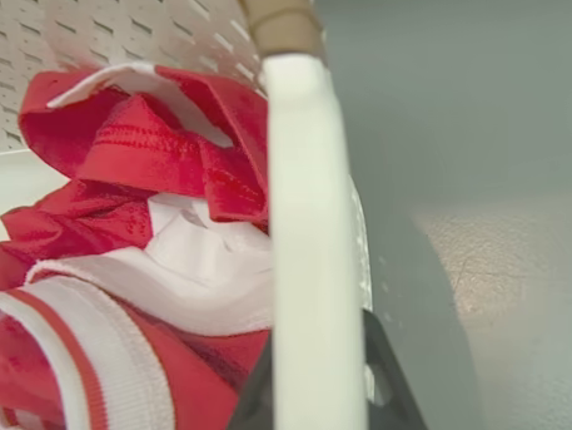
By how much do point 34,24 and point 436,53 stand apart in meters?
0.149

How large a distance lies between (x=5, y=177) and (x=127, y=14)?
0.426 ft

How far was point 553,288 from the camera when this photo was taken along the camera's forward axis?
0.723ft

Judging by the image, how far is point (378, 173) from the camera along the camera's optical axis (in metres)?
0.252

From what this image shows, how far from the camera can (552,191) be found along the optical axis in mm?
230

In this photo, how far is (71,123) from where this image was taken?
0.713 ft

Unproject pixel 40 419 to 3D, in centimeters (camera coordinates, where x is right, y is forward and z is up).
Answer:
(-6.0, 15.2, -5.0)

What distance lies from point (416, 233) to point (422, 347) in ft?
0.148

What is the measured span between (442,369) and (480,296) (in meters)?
0.032

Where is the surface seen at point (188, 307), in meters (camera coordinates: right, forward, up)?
(-0.027, 0.171, -0.026)

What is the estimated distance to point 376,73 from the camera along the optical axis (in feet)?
0.868

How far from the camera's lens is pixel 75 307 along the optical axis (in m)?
0.152

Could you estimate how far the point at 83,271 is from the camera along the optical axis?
0.580 feet

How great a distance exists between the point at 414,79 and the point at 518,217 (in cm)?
7.1

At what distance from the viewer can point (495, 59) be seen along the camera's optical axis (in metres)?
0.251

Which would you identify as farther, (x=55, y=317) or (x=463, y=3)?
(x=463, y=3)

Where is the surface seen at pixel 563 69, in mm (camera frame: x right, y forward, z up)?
(107, 239, 56)

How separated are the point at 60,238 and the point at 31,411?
8.5 cm

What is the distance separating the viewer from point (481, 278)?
231 millimetres

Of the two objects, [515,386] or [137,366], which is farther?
[515,386]
